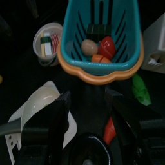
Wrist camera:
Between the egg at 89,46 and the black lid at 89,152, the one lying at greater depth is the egg.
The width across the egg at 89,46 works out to 5.1 cm.
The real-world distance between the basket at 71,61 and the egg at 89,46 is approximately 13.2 cm.
